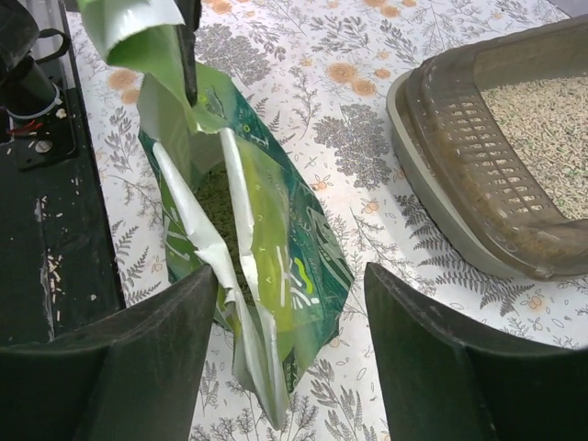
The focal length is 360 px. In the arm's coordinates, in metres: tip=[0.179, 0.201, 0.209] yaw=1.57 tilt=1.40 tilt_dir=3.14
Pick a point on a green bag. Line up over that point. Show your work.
Green bag: at (297, 273)
Going straight down, the gripper lands at: (293, 301)
Offset right in the picture ~ 0.002 m
Offset up in the picture ~ 0.020 m
Picture right, in the arm's axes = (cos(yaw), sin(yaw)) = (cos(1.57), sin(1.57)) = (0.001, 1.000)
Picture up, in the arm's axes = (-sin(yaw), cos(yaw)) = (-1.000, 0.001)
Move = offset right * picture right + offset up * picture up = 0.002 * (0.001, 1.000) + 0.020 * (-1.000, 0.001) = (-0.020, 0.002) m
Goal = tip + move = (0.179, 0.201) + (-0.020, 0.002) = (0.159, 0.203) m
Length of the move = sqrt((-0.020)**2 + 0.002**2) = 0.02010 m
Lined up to begin with (within 0.02 m)? 0.02010 >= 0.02, so no
